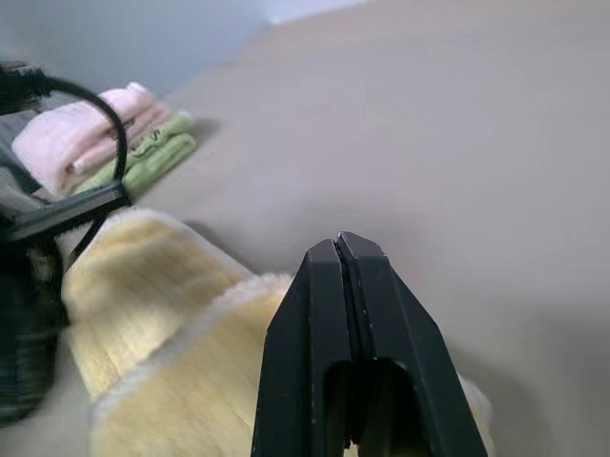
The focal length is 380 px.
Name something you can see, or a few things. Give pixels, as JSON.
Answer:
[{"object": "yellow cloth", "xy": [172, 362]}]

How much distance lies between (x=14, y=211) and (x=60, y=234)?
1.9cm

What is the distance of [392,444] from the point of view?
0.063 m

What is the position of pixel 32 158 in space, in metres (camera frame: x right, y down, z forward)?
(-0.308, -0.078, 0.425)

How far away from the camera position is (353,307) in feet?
0.227

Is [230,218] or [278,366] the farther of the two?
[230,218]

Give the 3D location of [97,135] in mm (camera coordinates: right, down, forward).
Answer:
(-233, -105, 427)

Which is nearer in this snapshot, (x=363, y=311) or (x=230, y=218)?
(x=363, y=311)

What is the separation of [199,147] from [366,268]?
453 mm

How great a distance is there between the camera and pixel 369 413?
6.3 centimetres

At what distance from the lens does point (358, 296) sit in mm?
69

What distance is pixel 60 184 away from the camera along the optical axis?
1.376 feet

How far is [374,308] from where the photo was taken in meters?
0.065

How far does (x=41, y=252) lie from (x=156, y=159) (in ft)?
1.081

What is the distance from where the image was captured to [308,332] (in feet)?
0.212

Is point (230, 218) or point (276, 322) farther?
point (230, 218)

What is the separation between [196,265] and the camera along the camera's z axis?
10.59 inches

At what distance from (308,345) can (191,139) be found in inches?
18.58
